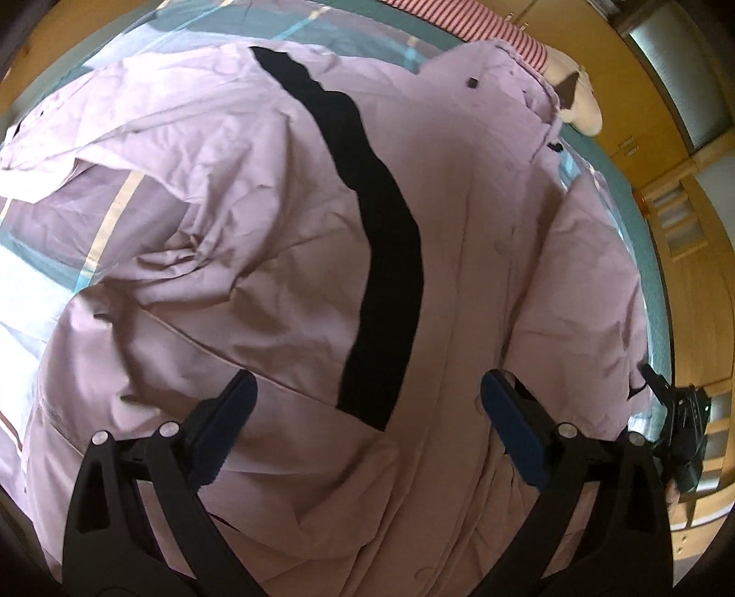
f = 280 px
Operator: Tell me the distance from the viewpoint to pixel x=358, y=265. (in centimeters)
Robot: 18.6 cm
Operator: Estimate the camera's range to the large pale pink jacket at x=257, y=256. (in centimeters)
Robot: 14.9 cm
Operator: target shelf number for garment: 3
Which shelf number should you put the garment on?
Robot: Shelf 3
Operator: What distance is there between the large pale pink jacket at x=257, y=256 and pixel x=260, y=419 (centimeters)?
Robot: 8.7 cm
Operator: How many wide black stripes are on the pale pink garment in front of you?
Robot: There is one wide black stripe on the garment.
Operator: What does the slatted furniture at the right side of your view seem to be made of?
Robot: Light-colored wood
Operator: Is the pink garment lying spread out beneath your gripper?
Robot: Yes, the pink garment is spread out beneath your gripper.
